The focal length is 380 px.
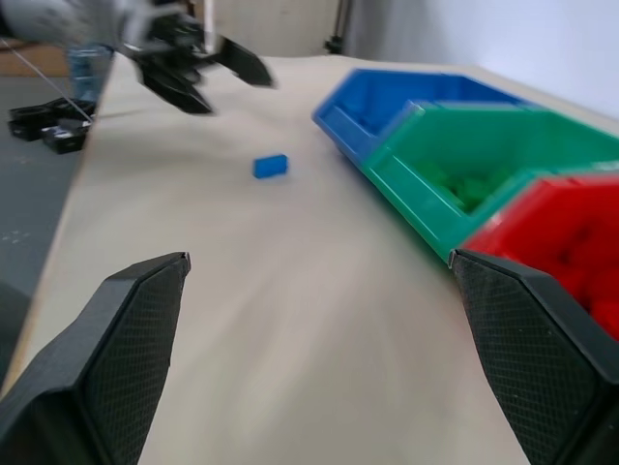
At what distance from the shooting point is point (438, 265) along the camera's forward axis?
0.846 ft

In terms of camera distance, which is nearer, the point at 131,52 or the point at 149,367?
the point at 149,367

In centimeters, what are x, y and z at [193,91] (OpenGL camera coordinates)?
(-9.5, 12.1, -32.8)

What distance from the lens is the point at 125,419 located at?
6.4cm

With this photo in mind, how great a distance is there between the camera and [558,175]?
20.0 centimetres

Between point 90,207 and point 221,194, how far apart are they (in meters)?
0.091

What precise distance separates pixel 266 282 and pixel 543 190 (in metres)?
0.157

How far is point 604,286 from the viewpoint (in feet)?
0.642

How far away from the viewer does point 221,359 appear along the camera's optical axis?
0.184 meters

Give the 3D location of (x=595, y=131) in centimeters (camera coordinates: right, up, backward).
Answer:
(23.1, 8.0, -30.0)

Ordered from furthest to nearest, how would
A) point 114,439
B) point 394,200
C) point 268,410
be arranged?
point 394,200 → point 268,410 → point 114,439

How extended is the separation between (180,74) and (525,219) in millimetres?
286

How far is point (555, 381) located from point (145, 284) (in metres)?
0.076

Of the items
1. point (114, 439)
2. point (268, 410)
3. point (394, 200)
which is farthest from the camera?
point (394, 200)

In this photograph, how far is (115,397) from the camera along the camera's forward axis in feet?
0.202

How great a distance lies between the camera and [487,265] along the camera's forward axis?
0.086 meters

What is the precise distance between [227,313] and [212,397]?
1.90 inches

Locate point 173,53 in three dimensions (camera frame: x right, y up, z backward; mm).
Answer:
(-110, 150, -320)

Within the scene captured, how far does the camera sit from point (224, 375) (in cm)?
17.8

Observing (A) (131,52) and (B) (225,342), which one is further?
(A) (131,52)

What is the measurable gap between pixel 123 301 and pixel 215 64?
33.8cm

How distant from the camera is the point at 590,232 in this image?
0.217 meters

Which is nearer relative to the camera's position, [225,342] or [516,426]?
[516,426]
